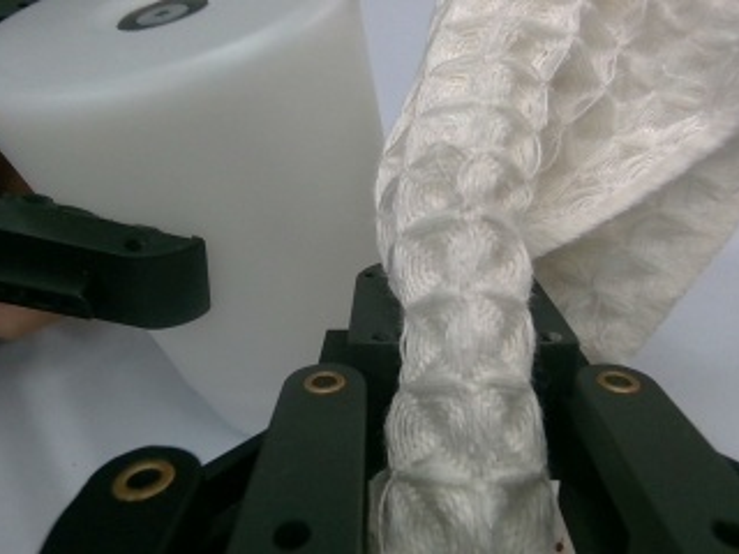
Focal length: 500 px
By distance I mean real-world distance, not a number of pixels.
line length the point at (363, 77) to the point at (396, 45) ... 10.5 inches
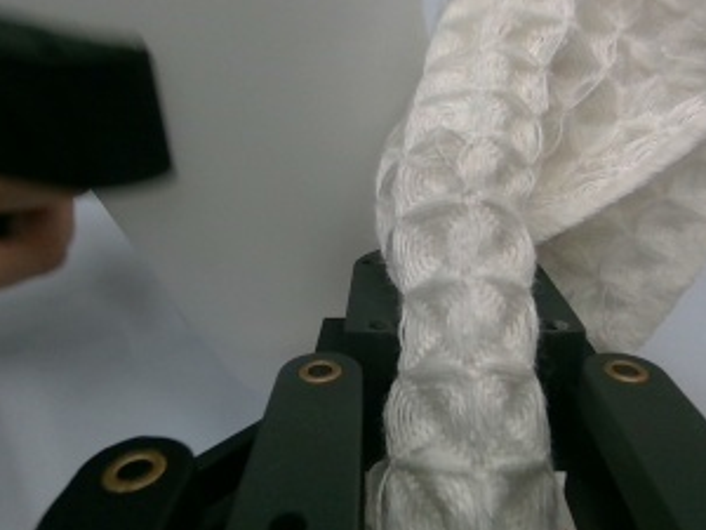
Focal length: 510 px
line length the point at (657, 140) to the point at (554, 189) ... 0.9 inches
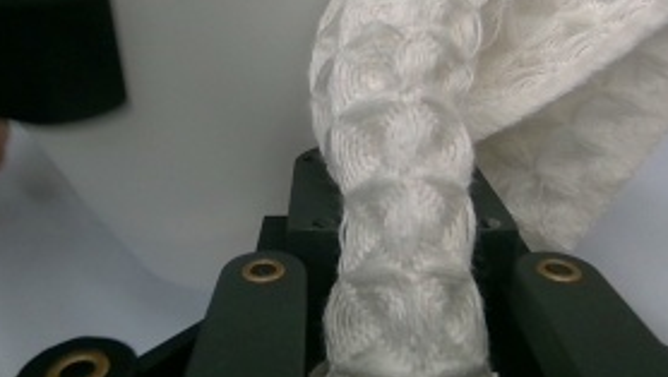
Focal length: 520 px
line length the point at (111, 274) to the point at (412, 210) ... 5.6 inches
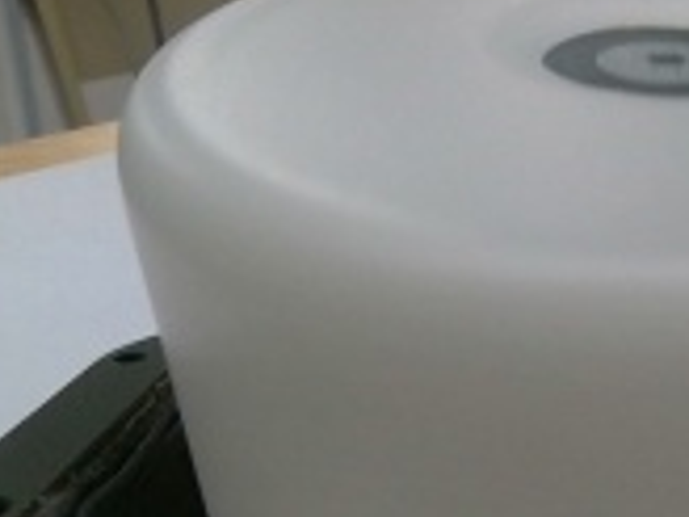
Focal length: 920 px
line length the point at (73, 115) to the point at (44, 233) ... 52.9 inches
